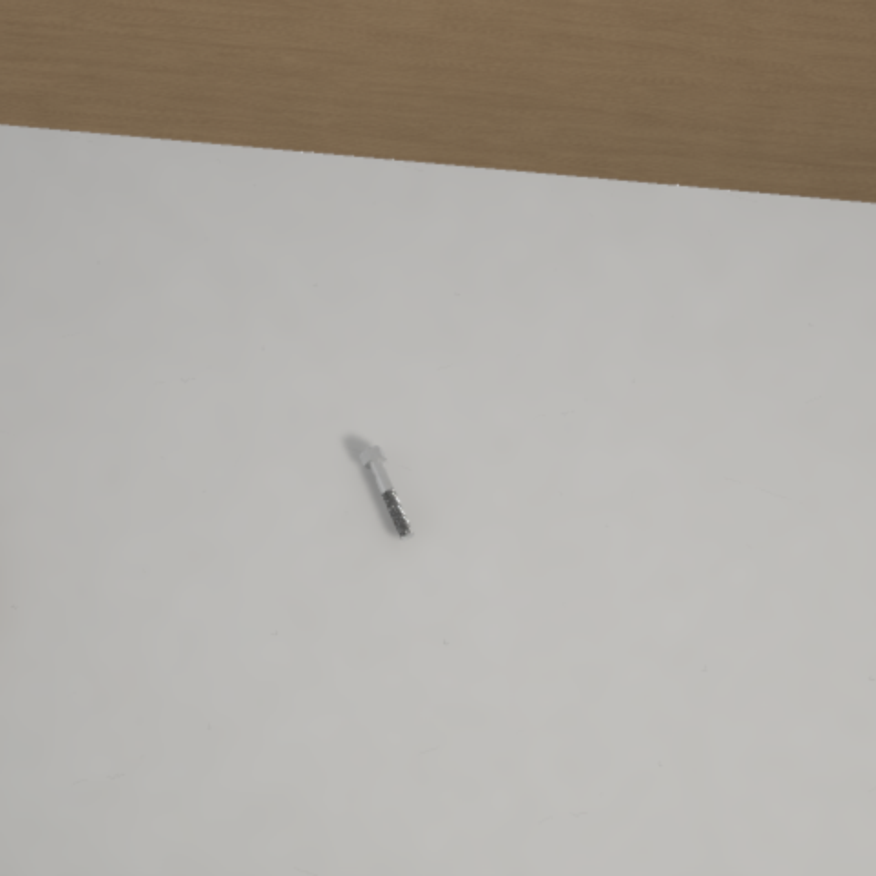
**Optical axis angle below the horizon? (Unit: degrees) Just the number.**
61

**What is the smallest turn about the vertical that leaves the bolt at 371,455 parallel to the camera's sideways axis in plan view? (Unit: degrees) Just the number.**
67

